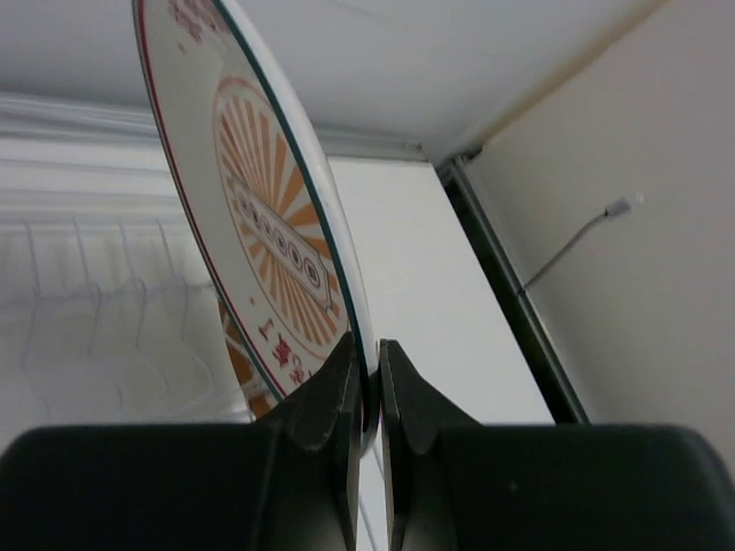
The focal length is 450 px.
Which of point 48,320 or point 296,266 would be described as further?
point 48,320

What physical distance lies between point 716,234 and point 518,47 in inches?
15.62

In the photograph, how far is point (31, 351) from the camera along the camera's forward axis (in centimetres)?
30.0

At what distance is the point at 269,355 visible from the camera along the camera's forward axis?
0.768 feet

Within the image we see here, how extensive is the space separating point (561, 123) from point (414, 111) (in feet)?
0.903

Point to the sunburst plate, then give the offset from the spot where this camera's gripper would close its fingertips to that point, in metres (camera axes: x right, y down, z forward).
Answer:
[264,230], offset (-0.045, -0.044, 0.046)

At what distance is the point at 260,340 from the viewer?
238mm

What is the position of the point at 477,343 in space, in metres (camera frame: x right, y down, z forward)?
(0.135, 0.083, 0.602)

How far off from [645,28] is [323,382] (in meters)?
0.820

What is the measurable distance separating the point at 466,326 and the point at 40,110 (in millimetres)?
507

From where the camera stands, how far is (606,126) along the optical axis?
73.4cm

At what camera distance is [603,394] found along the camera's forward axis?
0.796 m

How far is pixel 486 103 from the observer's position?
778mm

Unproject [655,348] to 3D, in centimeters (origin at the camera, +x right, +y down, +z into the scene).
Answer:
(45.3, 10.9, 72.6)

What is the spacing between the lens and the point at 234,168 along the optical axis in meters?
0.195

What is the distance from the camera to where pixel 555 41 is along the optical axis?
68.5 cm

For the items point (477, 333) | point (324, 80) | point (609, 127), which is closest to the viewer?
point (324, 80)
